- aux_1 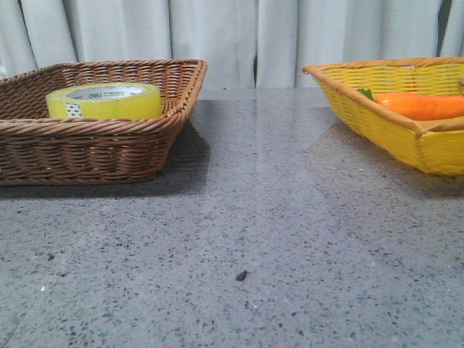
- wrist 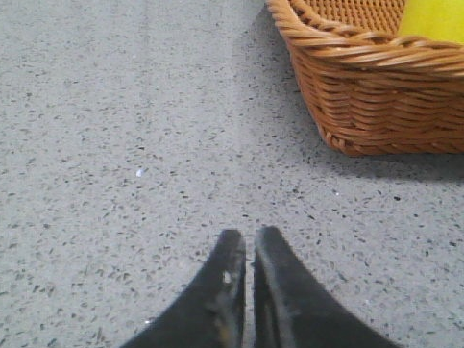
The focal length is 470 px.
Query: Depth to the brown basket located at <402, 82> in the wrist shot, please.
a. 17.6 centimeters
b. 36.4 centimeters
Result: a.
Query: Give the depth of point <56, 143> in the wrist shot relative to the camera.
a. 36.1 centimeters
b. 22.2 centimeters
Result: b.
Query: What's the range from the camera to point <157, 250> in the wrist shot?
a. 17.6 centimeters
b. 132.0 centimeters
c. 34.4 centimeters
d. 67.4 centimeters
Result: a.
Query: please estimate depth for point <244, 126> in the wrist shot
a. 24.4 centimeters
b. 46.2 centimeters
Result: a.
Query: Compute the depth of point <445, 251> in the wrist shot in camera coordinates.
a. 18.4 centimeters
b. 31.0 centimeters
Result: a.
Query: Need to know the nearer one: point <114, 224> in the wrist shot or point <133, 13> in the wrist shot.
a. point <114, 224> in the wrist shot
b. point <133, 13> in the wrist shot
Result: a.
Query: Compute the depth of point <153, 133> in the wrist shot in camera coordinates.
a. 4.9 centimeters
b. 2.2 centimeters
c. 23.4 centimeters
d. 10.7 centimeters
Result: c.
